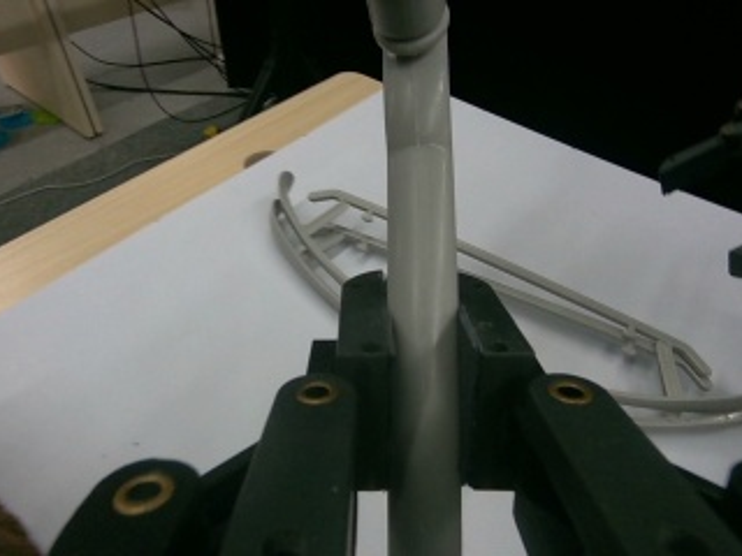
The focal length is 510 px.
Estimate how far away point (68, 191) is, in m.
1.475
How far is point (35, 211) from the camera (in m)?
1.411
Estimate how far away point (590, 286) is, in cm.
44.8
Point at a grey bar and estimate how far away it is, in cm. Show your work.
Location: (420, 288)
Endpoints: (386, 278), (455, 276)
Size in pixels = √((455 - 386)² + (278 - 276)²) = 69 px
Physical size ≈ 1.3 cm
Depth = focal length × physical size / size in pixels = 510 × 1.3 / 69 = 9.6 cm
